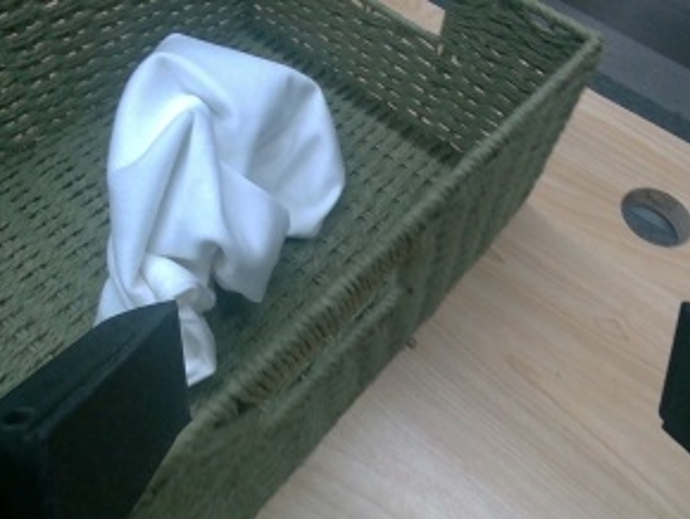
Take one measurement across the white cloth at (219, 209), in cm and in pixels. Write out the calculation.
Physical size ≈ 8.7 cm
Endpoints: (113, 137), (280, 251)
Size in the image = √((280 − 113)² + (251 − 137)²) = 202 px
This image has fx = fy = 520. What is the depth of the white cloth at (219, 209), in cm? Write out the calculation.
Depth = focal length × physical size ÷ size in the image = 520 × 8.7 ÷ 202 = 22.4 cm
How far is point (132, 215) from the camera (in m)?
0.216
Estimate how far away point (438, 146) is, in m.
0.352
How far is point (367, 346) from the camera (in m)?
0.222
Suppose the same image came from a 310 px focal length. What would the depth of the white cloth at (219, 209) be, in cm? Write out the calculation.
Depth = focal length × physical size ÷ size in the image = 310 × 8.7 ÷ 202 = 13.4 cm
